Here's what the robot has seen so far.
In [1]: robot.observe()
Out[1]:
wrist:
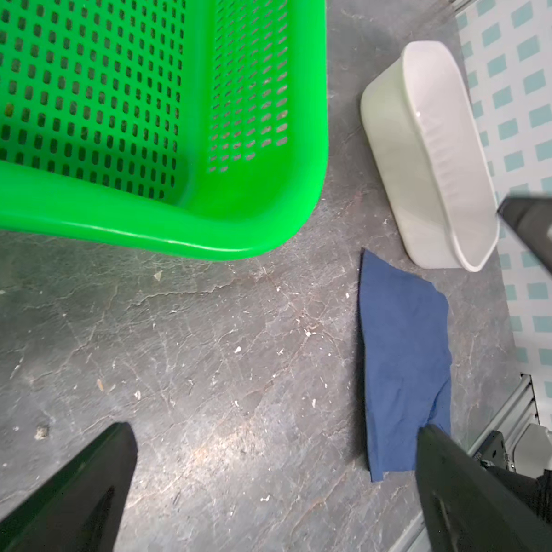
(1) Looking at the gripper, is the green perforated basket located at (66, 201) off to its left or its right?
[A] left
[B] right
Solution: A
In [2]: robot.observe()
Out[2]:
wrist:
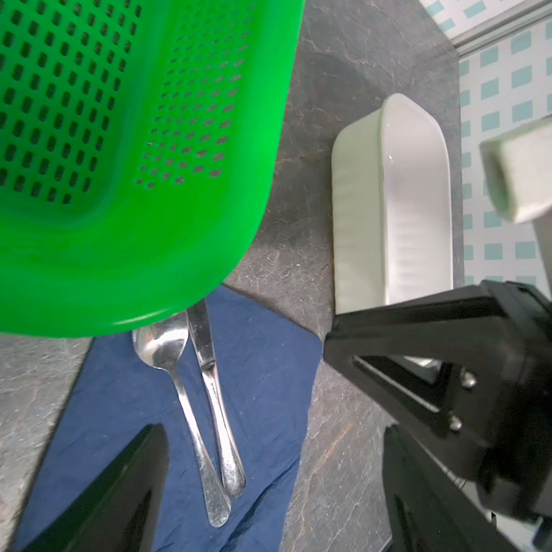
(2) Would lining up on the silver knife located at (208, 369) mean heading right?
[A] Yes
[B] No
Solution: B
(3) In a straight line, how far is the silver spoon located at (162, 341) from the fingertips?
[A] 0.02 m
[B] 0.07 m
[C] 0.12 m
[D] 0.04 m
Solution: C
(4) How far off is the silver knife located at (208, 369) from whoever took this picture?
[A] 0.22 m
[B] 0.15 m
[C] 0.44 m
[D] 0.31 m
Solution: A
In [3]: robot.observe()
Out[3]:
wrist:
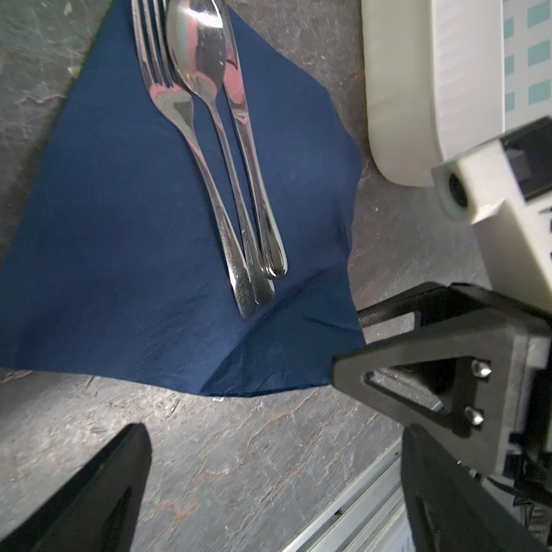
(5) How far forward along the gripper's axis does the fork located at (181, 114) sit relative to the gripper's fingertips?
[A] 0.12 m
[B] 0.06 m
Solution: A
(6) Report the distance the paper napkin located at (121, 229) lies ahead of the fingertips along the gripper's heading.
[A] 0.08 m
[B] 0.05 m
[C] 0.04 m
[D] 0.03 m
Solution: A
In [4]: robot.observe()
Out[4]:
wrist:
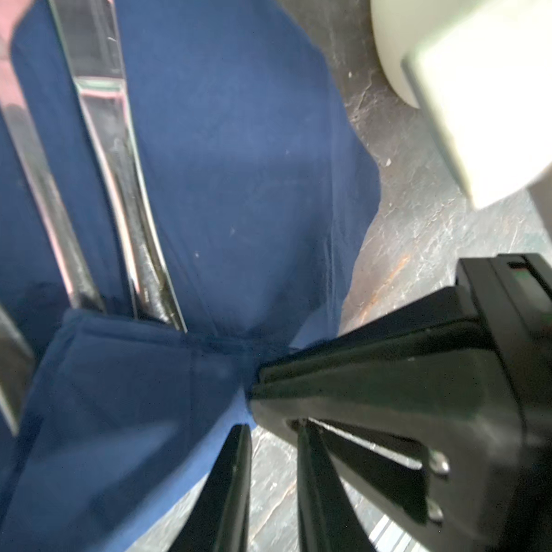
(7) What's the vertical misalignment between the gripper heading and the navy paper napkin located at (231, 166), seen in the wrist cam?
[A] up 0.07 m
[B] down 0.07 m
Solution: A
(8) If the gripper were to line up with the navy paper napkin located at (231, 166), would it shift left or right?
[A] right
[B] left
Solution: B
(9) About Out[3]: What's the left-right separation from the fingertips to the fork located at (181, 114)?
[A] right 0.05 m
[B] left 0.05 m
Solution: B
